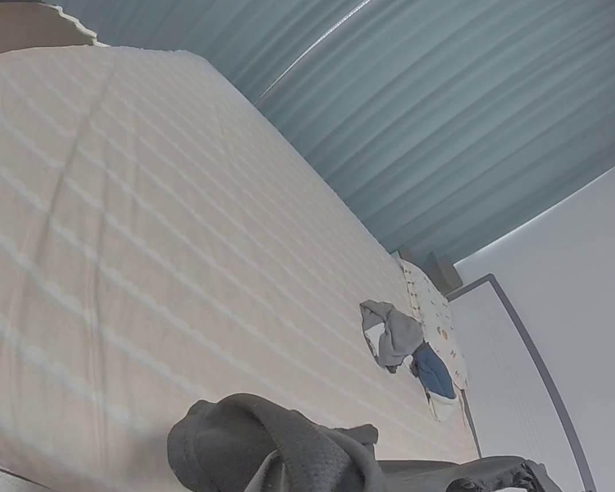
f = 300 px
(1) Distance of the spot at pixel [262, 164] from the lens, in inches?
Solution: Somewhere near 38.8 inches.
(2) Where along the depth axis is the spot at pixel [121, 325], counting from the camera, in inches?
Solution: Estimated at 12.4 inches.
(3) Compute the depth of the spot at pixel [264, 203] in camera coordinates. [inches]
Solution: It's roughly 32.1 inches from the lens.
(4) What's the depth of the spot at pixel [391, 401] in this frame, in inches?
Solution: Roughly 28.4 inches from the viewpoint.
(5) For the spot at pixel [479, 413] and the spot at pixel [332, 111], whose distance to the camera is larger?
Solution: My answer is the spot at pixel [332, 111].
(6) the depth at the spot at pixel [328, 276], in inches?
Solution: Close to 33.8 inches.
